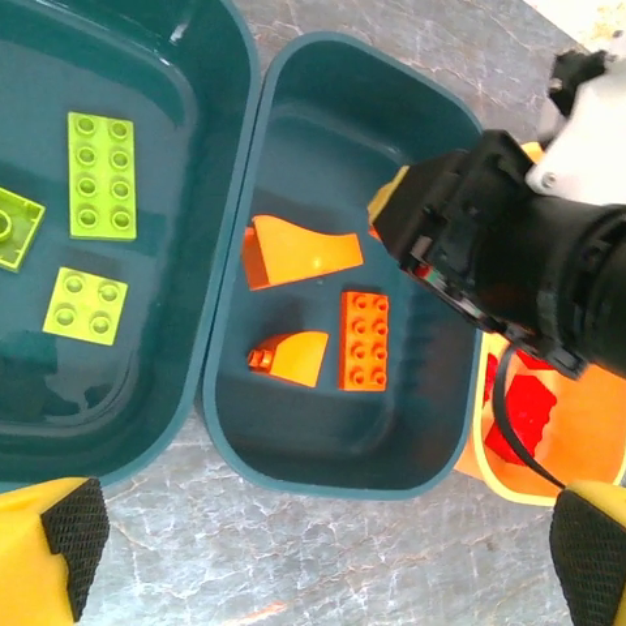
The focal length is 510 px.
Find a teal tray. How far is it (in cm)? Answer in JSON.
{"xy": [347, 116], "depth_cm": 34.0}
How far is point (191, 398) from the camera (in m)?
0.223
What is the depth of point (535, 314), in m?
0.193
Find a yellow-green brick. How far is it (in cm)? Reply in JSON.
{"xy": [86, 300], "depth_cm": 24.7}
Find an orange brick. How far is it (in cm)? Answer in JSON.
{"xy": [364, 312], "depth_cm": 33.8}
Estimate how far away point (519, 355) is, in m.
0.413
